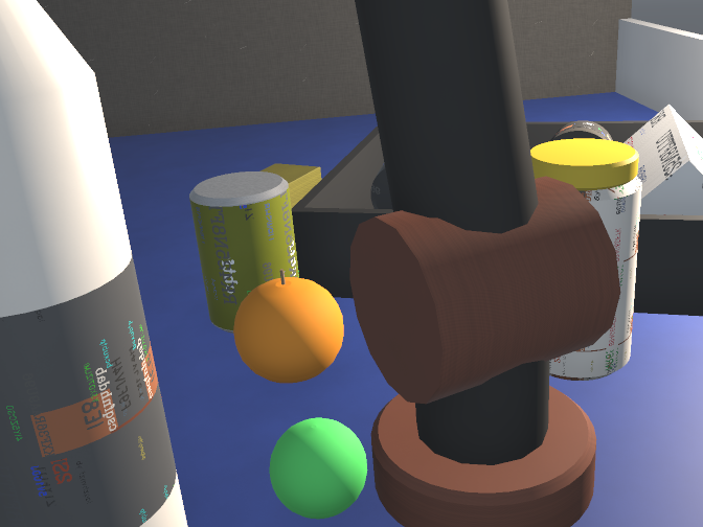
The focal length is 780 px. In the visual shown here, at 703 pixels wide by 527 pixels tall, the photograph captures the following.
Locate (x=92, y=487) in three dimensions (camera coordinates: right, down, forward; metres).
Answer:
(-0.109, 0.094, 0.331)

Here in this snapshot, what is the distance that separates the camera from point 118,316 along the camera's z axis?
324 millimetres

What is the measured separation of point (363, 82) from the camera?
127.2 centimetres

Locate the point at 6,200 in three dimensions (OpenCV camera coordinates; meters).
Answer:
(-0.122, -0.022, 0.280)

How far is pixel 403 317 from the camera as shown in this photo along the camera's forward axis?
1.148 ft

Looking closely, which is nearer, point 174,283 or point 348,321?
point 348,321

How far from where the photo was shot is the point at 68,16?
3.946 ft

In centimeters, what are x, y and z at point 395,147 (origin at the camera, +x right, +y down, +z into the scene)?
(2.0, -5.2, 34.9)

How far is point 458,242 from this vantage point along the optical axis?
334 millimetres

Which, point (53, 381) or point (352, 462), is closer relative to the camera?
point (53, 381)

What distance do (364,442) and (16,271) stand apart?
0.239m

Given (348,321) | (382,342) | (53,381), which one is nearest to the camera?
(53,381)

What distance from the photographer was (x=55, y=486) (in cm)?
32.4

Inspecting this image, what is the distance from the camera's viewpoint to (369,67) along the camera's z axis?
0.356 meters

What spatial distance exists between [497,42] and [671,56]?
0.877 meters

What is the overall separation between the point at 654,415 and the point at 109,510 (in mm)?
311

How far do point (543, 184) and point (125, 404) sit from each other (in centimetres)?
21.6

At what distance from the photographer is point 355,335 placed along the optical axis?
586mm

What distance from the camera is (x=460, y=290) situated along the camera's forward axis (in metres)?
0.324

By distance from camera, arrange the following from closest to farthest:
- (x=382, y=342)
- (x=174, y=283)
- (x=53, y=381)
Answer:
(x=53, y=381), (x=382, y=342), (x=174, y=283)

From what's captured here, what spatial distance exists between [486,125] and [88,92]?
16.2cm

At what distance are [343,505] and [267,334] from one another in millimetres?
139
